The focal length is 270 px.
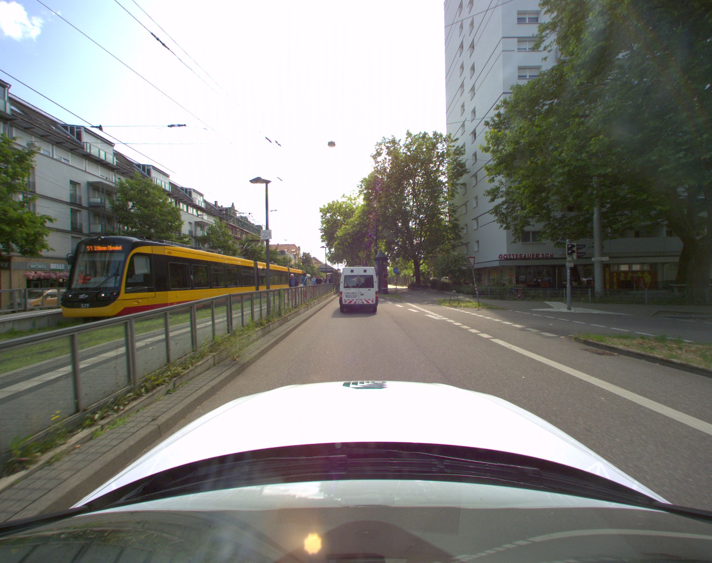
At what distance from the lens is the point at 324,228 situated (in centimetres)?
4760

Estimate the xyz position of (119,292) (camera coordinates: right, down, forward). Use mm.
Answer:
(-9018, 459, 9938)

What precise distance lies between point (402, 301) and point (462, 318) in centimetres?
1030

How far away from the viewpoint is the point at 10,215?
15.4 meters

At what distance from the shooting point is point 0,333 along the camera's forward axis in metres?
8.45

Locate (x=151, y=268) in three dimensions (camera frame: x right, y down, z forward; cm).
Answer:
(-885, -46, 1127)

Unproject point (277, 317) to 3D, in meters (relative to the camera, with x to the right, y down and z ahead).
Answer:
(-2.69, 1.18, 8.57)

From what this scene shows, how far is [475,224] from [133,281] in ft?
112

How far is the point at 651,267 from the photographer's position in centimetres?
2765

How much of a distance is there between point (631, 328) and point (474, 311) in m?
6.33

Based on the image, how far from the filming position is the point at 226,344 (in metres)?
4.92

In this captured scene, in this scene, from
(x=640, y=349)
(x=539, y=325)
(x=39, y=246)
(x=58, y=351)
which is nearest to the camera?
(x=640, y=349)

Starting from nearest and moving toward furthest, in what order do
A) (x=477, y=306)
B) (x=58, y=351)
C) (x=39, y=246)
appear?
(x=58, y=351), (x=477, y=306), (x=39, y=246)

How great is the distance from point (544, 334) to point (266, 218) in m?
8.98

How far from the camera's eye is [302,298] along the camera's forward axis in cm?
1262

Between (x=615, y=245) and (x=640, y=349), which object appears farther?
(x=615, y=245)

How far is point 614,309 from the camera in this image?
13149mm

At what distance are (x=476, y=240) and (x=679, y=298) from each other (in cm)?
1944

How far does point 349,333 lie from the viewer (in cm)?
807

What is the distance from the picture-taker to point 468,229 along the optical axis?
36.8m

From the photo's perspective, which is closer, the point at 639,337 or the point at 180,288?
the point at 639,337

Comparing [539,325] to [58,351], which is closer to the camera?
[58,351]

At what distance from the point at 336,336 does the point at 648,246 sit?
3547 cm
